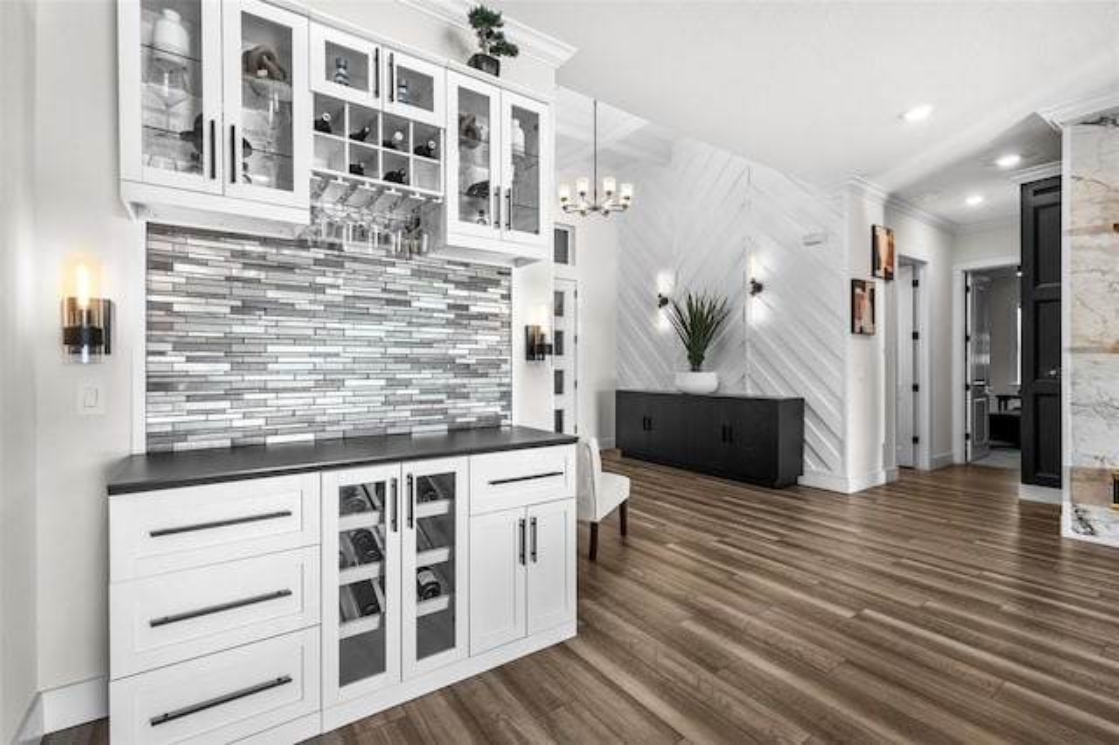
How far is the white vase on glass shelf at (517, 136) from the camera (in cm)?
256.4
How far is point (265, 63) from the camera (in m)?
1.946
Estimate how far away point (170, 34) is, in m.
1.814
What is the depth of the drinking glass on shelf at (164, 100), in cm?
183.1
